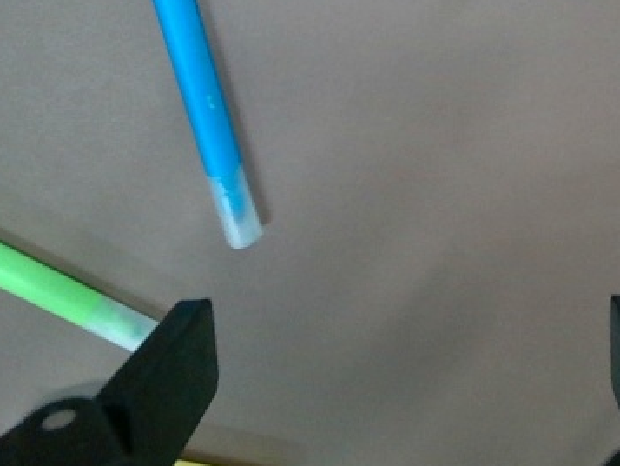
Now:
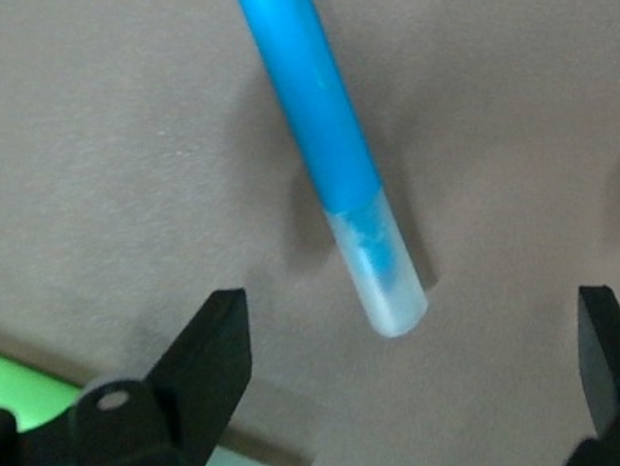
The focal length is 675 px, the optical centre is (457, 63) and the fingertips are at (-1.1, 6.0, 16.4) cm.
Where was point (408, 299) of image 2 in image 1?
[250, 229]
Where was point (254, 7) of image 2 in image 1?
[180, 72]
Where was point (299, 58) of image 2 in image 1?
[202, 94]
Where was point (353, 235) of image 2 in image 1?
[221, 189]
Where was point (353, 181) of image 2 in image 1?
[224, 160]
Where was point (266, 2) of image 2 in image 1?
[187, 69]
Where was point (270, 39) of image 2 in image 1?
[186, 87]
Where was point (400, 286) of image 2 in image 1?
[246, 221]
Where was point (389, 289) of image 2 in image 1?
[240, 223]
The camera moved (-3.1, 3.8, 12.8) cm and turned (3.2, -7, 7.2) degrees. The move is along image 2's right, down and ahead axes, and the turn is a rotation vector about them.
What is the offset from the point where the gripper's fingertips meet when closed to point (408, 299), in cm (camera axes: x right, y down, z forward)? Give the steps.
Match in image 1: (250, 229)
Lens distortion: small
Corrected for the turn = (250, 229) rotated by (-3.2, 7, -7.2) degrees = (359, 284)
Shift in x = 359 − 408 = -49 px
Pixels from centre = 359 − 457 = -98 px
Depth = (focal length × move right − pixels from centre × move ahead) ÷ shift = (675 × (-3.1) − (-98) × 12.8) ÷ (-49) = (-2092.5 − (-1254.4)) ÷ (-49) = -838.1 ÷ (-49) = 17.1 cm
Right of the camera = (x − centre x) × depth ÷ focal length = (408 − 457) × 17.1 ÷ 675 = -1.2 cm
Down from the camera = (y − centre y) × depth ÷ focal length = (299 − 63) × 17.1 ÷ 675 = 6.0 cm
From the fingertips = (right, down, depth) − fingertips = (-1.2, 6.0, 17.1) − (-1.1, 6.0, 16.4) = (-0.1, 0.0, 0.7) cm
If I closed now, would that point be between the fingertips? maybe
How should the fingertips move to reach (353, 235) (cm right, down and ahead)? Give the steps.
Match in image 1: (221, 189)
Lens distortion: small
Corrected for the turn = (221, 189) rotated by (-3.2, 7, -7.2) degrees = (327, 247)
Shift in x = 327 − 353 = -26 px
Pixels from centre = 327 − 457 = -130 px
Depth = (focal length × move right − pixels from centre × move ahead) ÷ shift = (675 × (-3.1) − (-130) × 12.8) ÷ (-26) = (-2092.5 − (-1664)) ÷ (-26) = -428.5 ÷ (-26) = 16.5 cm
Right of the camera = (x − centre x) × depth ÷ focal length = (353 − 457) × 16.5 ÷ 675 = -2.5 cm
Down from the camera = (y − centre y) × depth ÷ focal length = (235 − 63) × 16.5 ÷ 675 = 4.2 cm
From the fingertips = (right, down, depth) − fingertips = (-2.5, 4.2, 16.5) − (-1.1, 6.0, 16.4) = (-1.4, -1.8, 0.1) cm
If I closed now, would that point be between the fingertips? maybe
